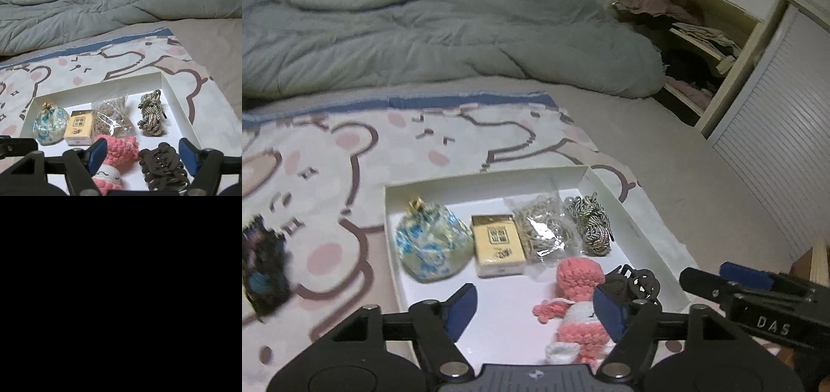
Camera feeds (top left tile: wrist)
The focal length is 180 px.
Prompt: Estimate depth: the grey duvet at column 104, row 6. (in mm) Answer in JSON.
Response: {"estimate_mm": 771}

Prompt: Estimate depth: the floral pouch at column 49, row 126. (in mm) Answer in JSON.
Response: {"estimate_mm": 360}

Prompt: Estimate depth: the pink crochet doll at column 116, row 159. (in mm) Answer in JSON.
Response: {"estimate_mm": 266}

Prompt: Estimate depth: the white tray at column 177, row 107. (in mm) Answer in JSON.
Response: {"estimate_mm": 333}

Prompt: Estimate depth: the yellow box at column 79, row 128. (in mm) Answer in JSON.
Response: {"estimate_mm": 344}

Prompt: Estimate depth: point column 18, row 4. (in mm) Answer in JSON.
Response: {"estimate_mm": 879}

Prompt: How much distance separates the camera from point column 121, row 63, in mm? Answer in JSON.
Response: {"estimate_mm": 543}

